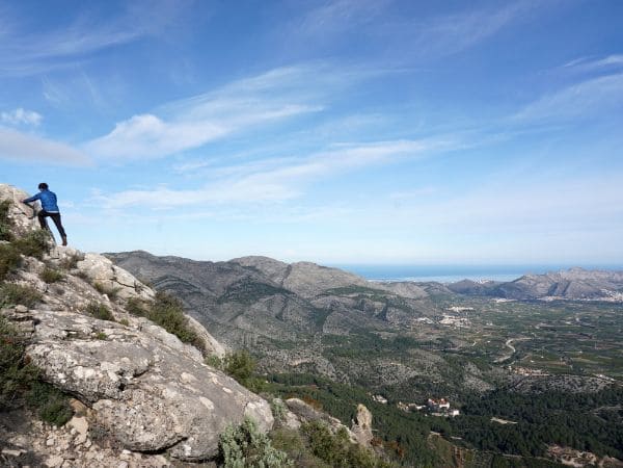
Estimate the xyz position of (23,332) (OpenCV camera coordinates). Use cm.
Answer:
(-788, 268, 1024)

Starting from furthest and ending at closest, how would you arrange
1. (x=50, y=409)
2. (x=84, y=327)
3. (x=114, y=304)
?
(x=114, y=304), (x=84, y=327), (x=50, y=409)

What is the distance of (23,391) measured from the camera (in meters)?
9.06

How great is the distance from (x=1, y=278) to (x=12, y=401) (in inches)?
235

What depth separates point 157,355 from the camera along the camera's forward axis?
12.0 metres

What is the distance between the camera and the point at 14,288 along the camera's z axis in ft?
38.7

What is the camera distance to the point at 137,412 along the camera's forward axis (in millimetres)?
9875

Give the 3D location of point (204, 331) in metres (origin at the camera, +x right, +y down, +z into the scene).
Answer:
(-7.22, 6.52, 25.17)

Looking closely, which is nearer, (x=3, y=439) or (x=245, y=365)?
(x=3, y=439)

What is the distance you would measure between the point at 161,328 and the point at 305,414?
11.8 metres

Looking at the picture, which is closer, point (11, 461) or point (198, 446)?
point (11, 461)

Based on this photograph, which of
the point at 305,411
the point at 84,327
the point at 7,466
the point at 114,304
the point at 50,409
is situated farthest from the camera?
the point at 305,411

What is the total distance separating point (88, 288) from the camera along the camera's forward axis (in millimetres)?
17297

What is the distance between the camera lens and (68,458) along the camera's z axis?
8.45 meters

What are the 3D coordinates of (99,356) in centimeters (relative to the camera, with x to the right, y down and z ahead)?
(-600, 345, 1059)

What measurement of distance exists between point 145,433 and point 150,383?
4.72 ft

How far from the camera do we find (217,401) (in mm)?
11742

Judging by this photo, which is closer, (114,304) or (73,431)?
(73,431)

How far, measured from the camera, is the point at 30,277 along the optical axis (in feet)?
46.6

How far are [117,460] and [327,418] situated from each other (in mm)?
21063

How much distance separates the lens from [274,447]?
40.6 feet

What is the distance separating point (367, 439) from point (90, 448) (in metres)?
38.7

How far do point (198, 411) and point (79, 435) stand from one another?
2893 millimetres
